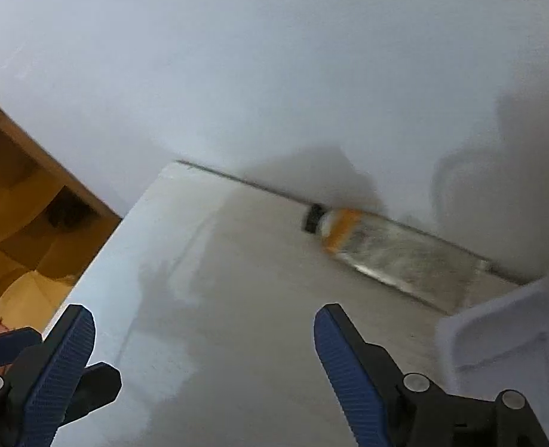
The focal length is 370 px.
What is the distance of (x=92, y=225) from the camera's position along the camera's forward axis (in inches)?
58.85

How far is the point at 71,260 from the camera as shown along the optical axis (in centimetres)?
143.8

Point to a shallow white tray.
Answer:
[523,371]

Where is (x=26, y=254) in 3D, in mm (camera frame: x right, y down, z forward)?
(-1101, 149, 1392)

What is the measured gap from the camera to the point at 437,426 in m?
0.073

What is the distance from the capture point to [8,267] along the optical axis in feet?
5.311

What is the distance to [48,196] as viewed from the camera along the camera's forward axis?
3.651 ft

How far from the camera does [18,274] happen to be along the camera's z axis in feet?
5.564

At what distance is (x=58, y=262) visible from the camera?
1453 mm

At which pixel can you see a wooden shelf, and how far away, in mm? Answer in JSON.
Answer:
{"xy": [14, 192], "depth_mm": 1214}

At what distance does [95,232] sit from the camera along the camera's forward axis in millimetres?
1463

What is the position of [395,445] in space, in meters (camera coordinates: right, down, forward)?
(0.030, 0.051, 0.072)
